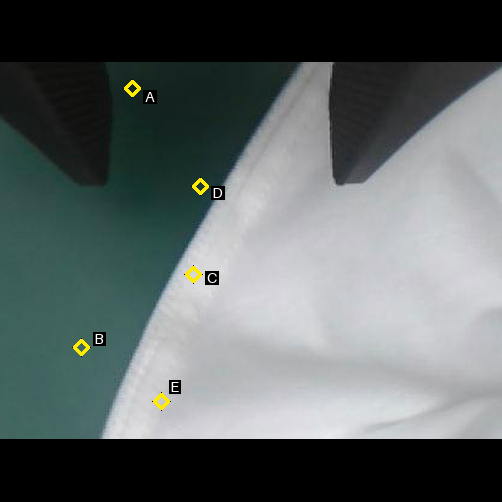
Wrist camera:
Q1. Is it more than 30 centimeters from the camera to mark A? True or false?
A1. false

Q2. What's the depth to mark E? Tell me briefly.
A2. 13.9 centimeters, roughly.

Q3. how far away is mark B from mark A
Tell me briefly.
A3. Close to 6.4 centimeters.

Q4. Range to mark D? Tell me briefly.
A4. Estimated at 14.8 centimeters.

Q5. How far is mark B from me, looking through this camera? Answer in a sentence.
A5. It's about 14.4 centimeters away.

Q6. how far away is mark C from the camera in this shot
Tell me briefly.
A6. Depth: 14.2 centimeters.

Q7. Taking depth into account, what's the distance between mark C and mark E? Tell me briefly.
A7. About 3.1 centimeters apart.

